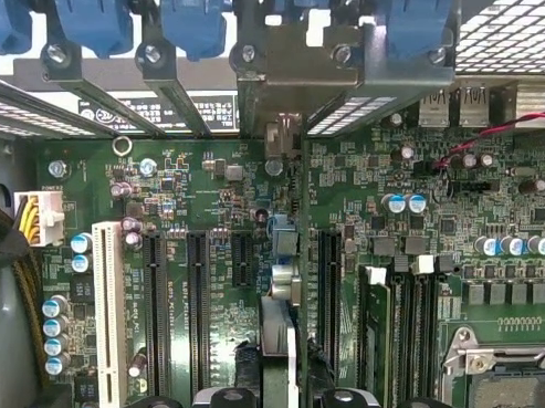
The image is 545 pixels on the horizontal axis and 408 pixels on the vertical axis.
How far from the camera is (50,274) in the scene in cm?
19.8

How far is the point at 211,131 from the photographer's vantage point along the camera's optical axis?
0.658 ft

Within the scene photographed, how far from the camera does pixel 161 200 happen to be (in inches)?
7.91

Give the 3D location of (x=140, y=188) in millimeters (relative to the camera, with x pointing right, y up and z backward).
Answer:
(-61, 7, -200)

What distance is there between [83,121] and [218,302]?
3.96 inches

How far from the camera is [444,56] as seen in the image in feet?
0.315

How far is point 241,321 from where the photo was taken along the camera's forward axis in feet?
0.673

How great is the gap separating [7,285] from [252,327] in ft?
0.365

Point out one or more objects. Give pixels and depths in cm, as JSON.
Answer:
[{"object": "gpu", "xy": [280, 336], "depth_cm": 13.6}, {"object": "CPU socket", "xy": [522, 390], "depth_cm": 21.5}, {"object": "blue latches", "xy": [191, 9], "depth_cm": 8.0}]

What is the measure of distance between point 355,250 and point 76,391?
148mm

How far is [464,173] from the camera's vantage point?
0.686ft

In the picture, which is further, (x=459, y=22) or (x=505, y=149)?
(x=505, y=149)

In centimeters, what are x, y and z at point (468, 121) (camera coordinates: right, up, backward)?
(8.5, 3.6, -19.3)

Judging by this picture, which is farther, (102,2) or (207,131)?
(207,131)

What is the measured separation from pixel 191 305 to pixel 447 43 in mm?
155

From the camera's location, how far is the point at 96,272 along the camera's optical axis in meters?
0.189

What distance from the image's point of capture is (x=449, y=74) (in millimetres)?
98

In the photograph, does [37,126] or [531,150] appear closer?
[37,126]
